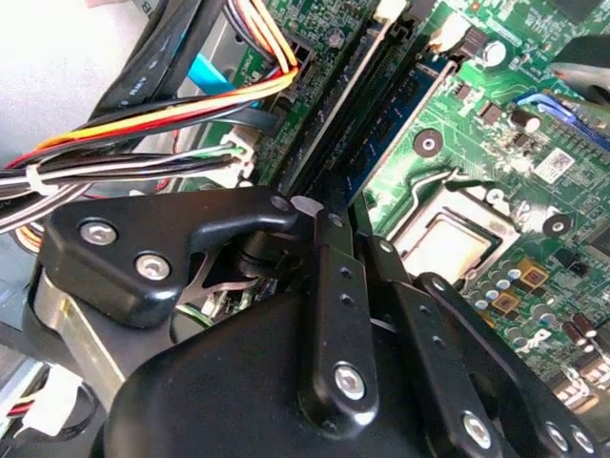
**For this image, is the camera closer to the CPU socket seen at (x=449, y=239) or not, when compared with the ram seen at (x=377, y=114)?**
no

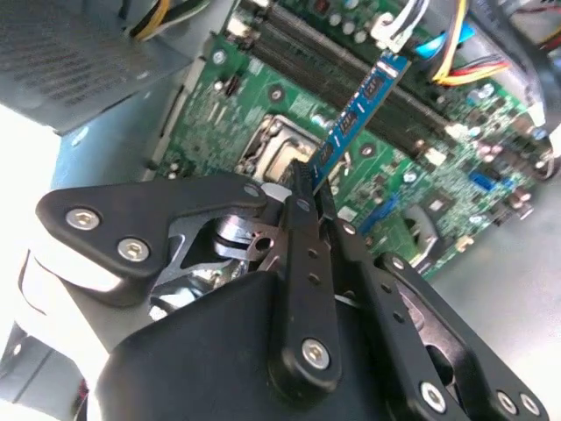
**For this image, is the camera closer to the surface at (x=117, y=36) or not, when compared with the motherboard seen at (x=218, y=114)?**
yes

